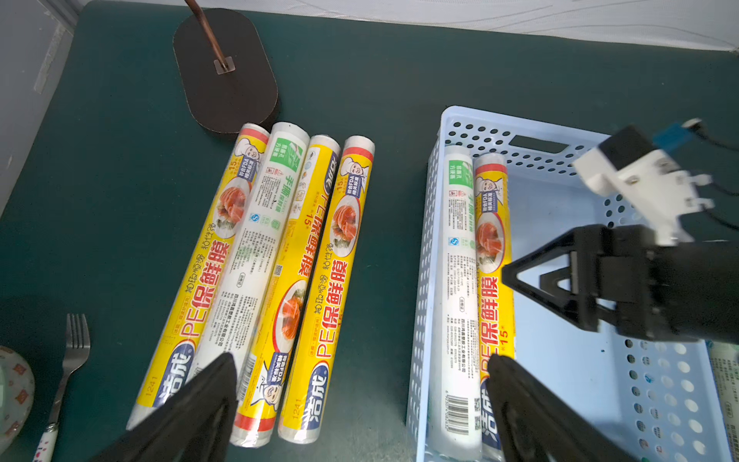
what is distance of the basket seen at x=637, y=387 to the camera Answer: That's 27.1cm.
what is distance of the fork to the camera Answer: That's 27.2cm.
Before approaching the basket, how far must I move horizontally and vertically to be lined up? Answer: The offset is 28.5cm right and 17.7cm down.
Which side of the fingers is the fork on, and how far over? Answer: It comes to 30.4cm left.
